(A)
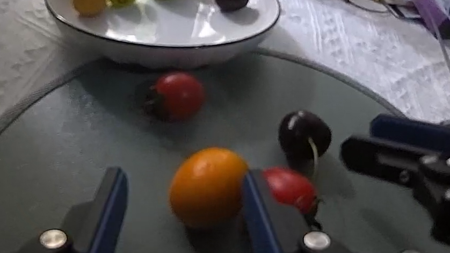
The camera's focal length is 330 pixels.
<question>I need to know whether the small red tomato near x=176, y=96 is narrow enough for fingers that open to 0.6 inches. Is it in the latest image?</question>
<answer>No</answer>
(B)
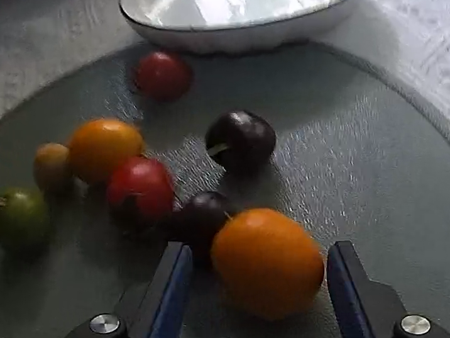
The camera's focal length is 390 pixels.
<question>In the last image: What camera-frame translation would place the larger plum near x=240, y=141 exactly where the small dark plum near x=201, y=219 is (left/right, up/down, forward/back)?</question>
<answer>Left by 0.5 inches; down by 1.1 inches; back by 0.8 inches</answer>
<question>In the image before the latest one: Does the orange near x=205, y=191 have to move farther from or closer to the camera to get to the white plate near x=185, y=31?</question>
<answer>Farther</answer>
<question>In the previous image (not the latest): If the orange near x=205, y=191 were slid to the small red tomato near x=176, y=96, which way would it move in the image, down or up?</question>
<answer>Up</answer>
